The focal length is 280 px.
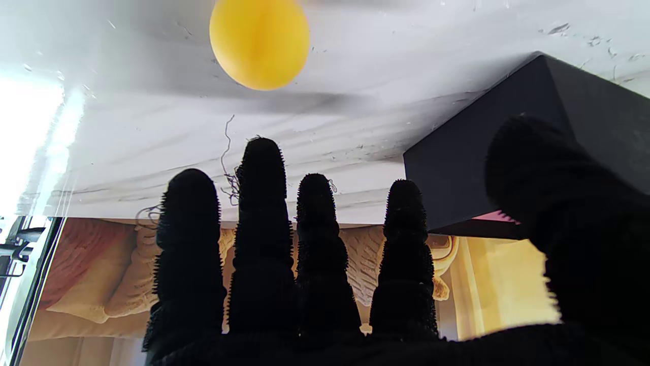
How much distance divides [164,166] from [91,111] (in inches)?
3.68

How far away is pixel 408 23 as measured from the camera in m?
0.131

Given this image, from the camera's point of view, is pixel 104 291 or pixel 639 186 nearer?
pixel 639 186

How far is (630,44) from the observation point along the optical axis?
143mm

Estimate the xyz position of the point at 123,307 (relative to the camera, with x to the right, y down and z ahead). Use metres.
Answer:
(-0.401, 0.249, 0.551)

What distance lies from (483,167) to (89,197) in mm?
446

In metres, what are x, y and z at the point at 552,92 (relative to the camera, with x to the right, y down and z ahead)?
(0.118, -0.046, 0.141)

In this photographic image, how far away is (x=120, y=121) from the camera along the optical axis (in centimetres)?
20.1

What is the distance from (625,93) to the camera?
169 mm

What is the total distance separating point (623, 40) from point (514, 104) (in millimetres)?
58

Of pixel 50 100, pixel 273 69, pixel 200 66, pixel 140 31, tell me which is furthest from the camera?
pixel 50 100

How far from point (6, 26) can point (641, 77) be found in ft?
1.141

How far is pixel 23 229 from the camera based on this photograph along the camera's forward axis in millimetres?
2074

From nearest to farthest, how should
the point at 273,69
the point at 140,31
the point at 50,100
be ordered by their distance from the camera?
the point at 273,69, the point at 140,31, the point at 50,100

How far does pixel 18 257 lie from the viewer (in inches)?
82.06

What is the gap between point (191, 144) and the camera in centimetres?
23.5

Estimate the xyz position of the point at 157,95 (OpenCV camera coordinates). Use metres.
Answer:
(-0.106, -0.056, 0.176)

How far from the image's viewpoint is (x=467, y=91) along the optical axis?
17.8cm

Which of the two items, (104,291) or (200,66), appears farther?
(104,291)

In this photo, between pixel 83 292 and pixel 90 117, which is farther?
pixel 83 292

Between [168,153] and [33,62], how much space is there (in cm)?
11.1

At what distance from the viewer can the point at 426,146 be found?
0.226 meters

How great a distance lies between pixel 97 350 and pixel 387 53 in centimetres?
70.9
